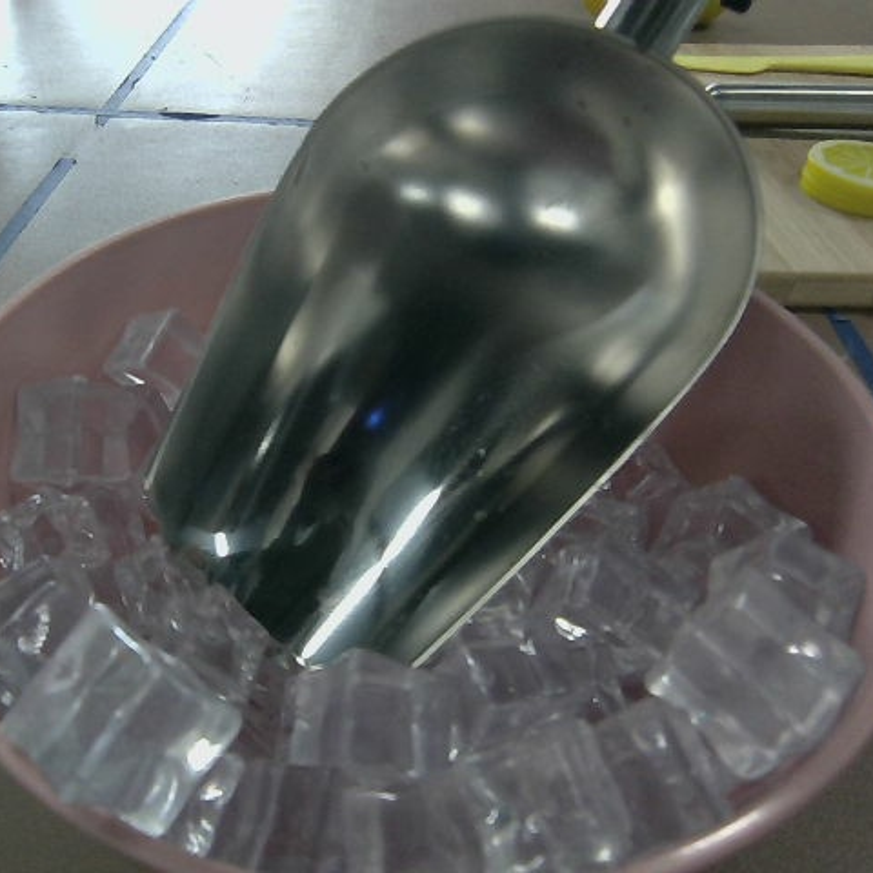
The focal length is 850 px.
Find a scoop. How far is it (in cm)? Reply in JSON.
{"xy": [501, 259], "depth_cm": 14.8}
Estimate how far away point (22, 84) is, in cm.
59.7
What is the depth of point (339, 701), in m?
0.139
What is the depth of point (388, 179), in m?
0.154
